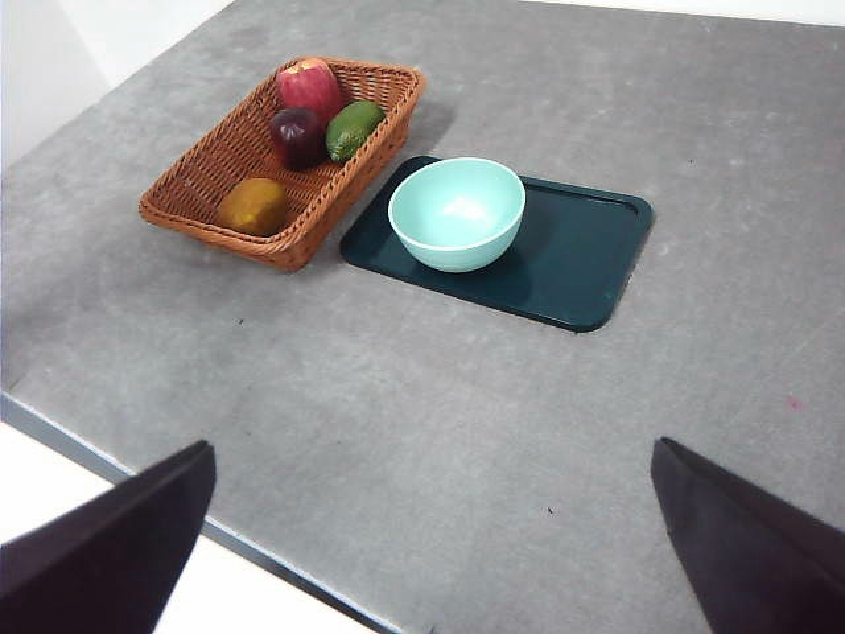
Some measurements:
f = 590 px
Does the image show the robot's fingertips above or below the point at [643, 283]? below
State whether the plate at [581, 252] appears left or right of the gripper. right
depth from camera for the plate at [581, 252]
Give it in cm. 54 cm
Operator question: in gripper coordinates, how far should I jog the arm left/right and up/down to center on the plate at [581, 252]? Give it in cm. right 13 cm; down 7 cm
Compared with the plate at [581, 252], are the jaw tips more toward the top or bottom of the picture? bottom
